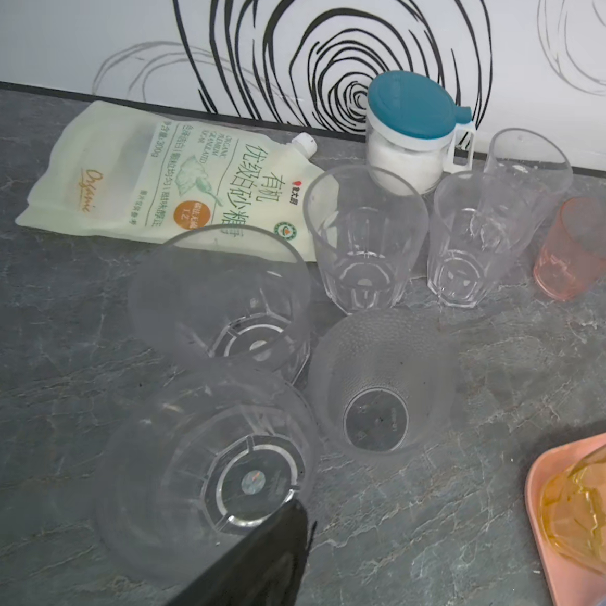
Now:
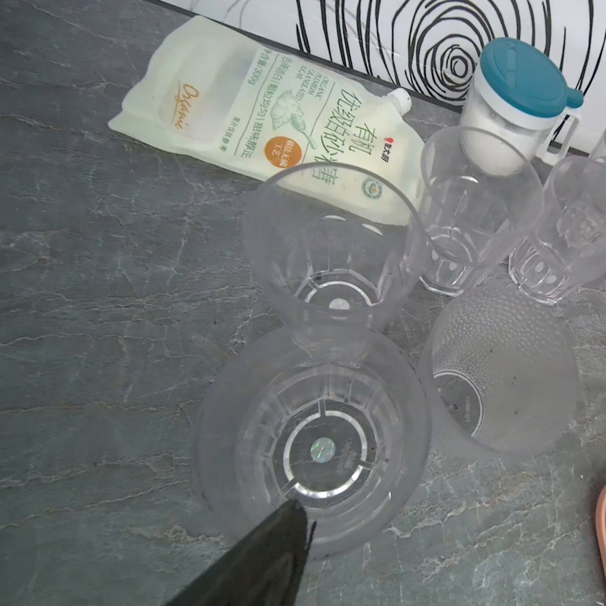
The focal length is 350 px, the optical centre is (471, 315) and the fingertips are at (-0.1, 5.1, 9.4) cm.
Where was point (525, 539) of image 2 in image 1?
[459, 527]
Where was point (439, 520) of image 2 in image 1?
[373, 525]
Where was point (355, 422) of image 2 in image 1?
[284, 451]
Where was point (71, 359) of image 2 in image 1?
[1, 445]
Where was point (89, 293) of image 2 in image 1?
[14, 381]
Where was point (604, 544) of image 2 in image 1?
[532, 516]
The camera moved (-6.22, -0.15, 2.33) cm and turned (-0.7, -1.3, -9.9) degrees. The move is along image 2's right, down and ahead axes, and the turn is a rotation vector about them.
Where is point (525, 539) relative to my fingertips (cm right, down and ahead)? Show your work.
In image 1: (459, 527)
Lens distortion: small
Corrected for the turn = (459, 527) rotated by (0.7, 1.3, 9.9) degrees = (431, 516)
Shift in x = 431 - 525 = -94 px
Pixels from centre = 431 - 471 = -40 px
Depth = (focal length × move right - pixels from centre × move ahead) / shift = (350 × (-6.22) - (-40) × 2.33) / (-94) = (-2177 - (-93.2)) / (-94) = -2083.8 / (-94) = 22.2 cm
Right of the camera ≈ 3.4 cm
Down from the camera ≈ 13.2 cm
Offset = (right, down, depth) - fingertips = (3.4, 13.2, 22.2) - (-0.1, 5.1, 9.4) = (3.5, 8.1, 12.8) cm
If I closed now, would that point be between the fingertips? no
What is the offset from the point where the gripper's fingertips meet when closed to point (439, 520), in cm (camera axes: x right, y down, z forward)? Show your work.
In image 1: (373, 525)
Lens distortion: small
Corrected for the turn = (373, 525) rotated by (0.7, 1.3, 9.9) degrees = (348, 499)
Shift in x = 348 - 439 = -91 px
Pixels from centre = 348 - 471 = -123 px
Depth = (focal length × move right - pixels from centre × move ahead) / shift = (350 × (-6.22) - (-123) × 2.33) / (-91) = (-2177 - (-286.59)) / (-91) = -1890.41 / (-91) = 20.8 cm
Right of the camera ≈ -1.9 cm
Down from the camera ≈ 11.4 cm
Offset = (right, down, depth) - fingertips = (-1.9, 11.4, 20.8) - (-0.1, 5.1, 9.4) = (-1.8, 6.3, 11.4) cm
If I closed now, would that point be between the fingertips? no
